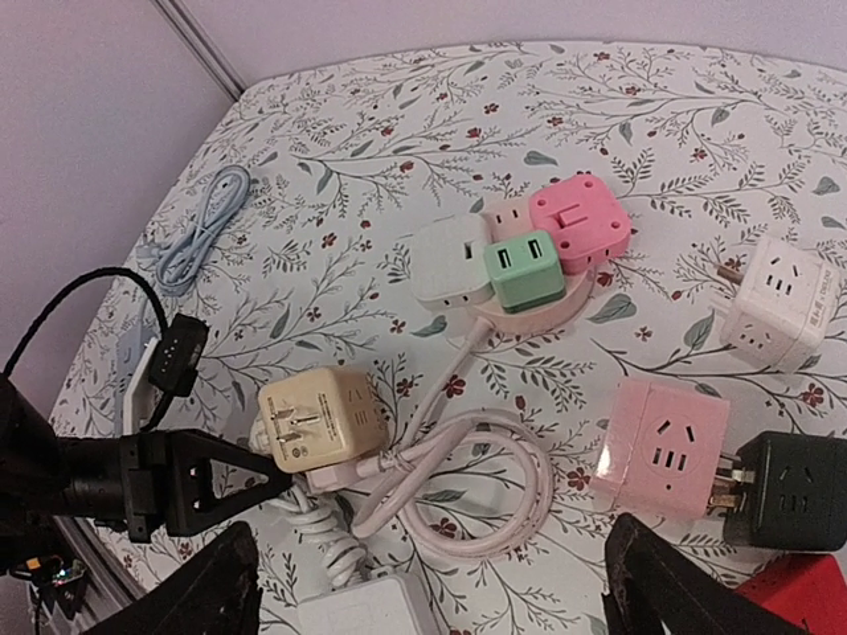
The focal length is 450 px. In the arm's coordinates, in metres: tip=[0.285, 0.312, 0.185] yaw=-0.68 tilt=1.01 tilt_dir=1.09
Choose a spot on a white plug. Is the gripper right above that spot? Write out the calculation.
White plug: at (781, 314)
Spot straight below the gripper: (522, 551)
Error right in the image ≈ 0.163 m
Error up in the image ≈ 0.093 m
Image right, in the arm's axes = (cos(yaw), sin(yaw)) = (cos(-0.68), sin(-0.68)) = (0.778, -0.629)
Image up, in the arm's axes = (-sin(yaw), cos(yaw)) = (0.629, 0.778)
Move = error right × image right + error up × image up = 0.163 × (0.778, -0.629) + 0.093 × (0.629, 0.778) = (0.185, -0.030) m
Goal = tip + move = (0.285, 0.312) + (0.185, -0.030) = (0.470, 0.282) m
Distance to move = √(0.185² + (-0.030)²) = 0.187 m
Lined up (within 0.02 m)? 0.187 ≥ 0.02, so no
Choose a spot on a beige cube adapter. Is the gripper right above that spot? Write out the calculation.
Beige cube adapter: at (322, 417)
Spot straight below the gripper: (522, 551)
Error right in the image ≈ -0.101 m
Error up in the image ≈ 0.079 m
Image right, in the arm's axes = (cos(yaw), sin(yaw)) = (cos(-0.68), sin(-0.68)) = (0.778, -0.629)
Image up, in the arm's axes = (-sin(yaw), cos(yaw)) = (0.629, 0.778)
Move = error right × image right + error up × image up = -0.101 × (0.778, -0.629) + 0.079 × (0.629, 0.778) = (-0.029, 0.125) m
Goal = tip + move = (0.285, 0.312) + (-0.029, 0.125) = (0.256, 0.437) m
Distance to move = √((-0.029)² + 0.125²) = 0.128 m
Lined up (within 0.02 m)? 0.128 ≥ 0.02, so no
